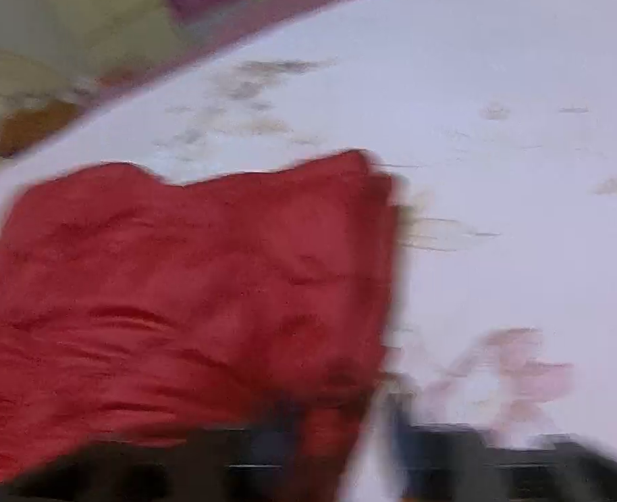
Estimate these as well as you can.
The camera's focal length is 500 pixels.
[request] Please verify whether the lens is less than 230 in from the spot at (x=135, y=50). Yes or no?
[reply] yes
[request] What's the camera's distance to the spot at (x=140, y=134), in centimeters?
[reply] 48.5 cm, roughly.
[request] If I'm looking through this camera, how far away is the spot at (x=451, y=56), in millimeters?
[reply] Approximately 316 mm.
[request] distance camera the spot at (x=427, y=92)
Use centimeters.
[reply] It's roughly 29.2 cm from the lens.
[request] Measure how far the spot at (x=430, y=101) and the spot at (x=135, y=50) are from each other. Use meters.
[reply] They're about 2.706 m apart.
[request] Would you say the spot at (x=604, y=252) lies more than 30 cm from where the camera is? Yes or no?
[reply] no
